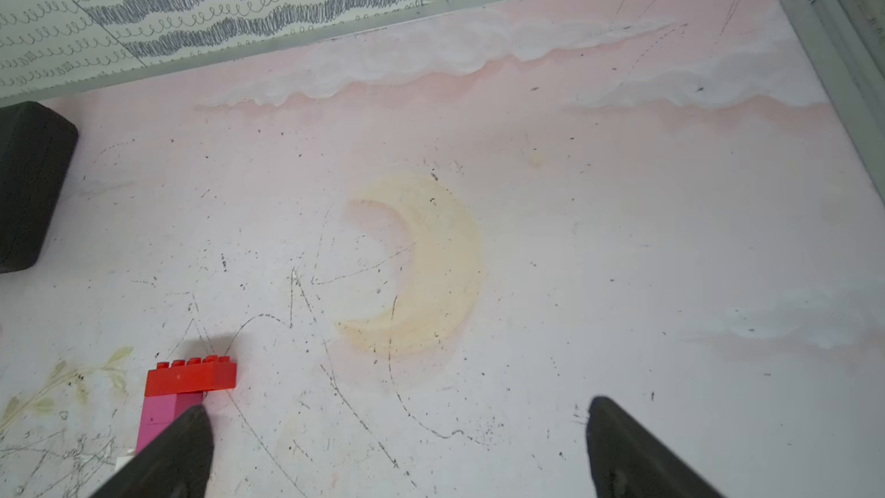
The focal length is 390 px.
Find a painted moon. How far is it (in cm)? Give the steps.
Pixel: (435, 300)
Opposite edges: (404, 352), (426, 176)
Size in pixels = sqrt((426 - 404)^2 + (352 - 176)^2) = 177 px
Physical size: about 14.5 cm
Distance = focal length * physical size / size in pixels = 390 * 14.5 / 177 = 31.9 cm
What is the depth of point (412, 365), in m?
0.30
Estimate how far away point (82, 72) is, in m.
0.58
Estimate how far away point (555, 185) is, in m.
0.33
